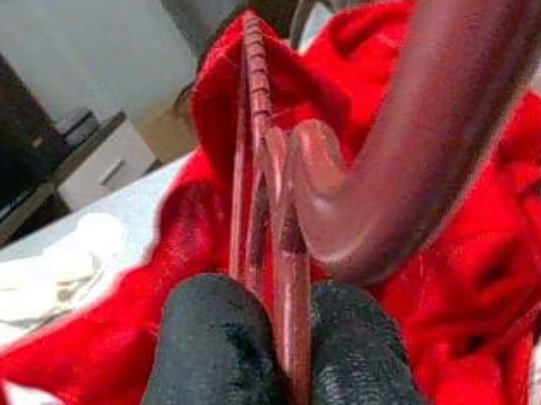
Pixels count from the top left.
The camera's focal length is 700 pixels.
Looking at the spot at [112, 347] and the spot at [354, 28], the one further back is the spot at [354, 28].
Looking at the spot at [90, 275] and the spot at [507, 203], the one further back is the spot at [90, 275].
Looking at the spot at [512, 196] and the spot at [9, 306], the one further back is the spot at [9, 306].
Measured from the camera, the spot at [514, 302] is 222 mm away.
